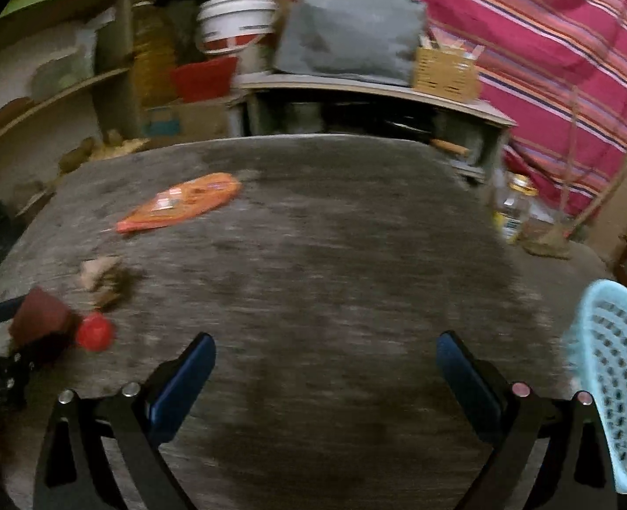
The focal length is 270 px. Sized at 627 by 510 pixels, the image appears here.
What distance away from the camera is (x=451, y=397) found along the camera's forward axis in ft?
0.424

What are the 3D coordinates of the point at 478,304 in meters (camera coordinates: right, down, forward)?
(0.125, 0.038, 0.176)

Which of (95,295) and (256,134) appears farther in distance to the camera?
(256,134)

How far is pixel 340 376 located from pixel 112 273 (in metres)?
0.189

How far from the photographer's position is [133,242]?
0.781ft

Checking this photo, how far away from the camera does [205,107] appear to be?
614 mm

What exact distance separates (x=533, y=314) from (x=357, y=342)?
14.9cm

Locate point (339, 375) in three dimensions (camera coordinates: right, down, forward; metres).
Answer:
(0.015, 0.070, 0.147)

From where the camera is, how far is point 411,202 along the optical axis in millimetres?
272

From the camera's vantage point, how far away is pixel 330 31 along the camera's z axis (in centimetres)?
58.8

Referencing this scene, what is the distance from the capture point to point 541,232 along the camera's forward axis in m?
0.963

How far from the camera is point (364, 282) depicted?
0.198 m

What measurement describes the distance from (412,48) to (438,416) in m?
0.813

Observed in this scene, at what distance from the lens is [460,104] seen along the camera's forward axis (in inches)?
21.38

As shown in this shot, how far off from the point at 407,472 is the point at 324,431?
5.2 cm

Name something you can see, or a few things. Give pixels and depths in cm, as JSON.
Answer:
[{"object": "worktop", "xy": [346, 251], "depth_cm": 22.3}]

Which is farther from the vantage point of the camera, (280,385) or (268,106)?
(268,106)
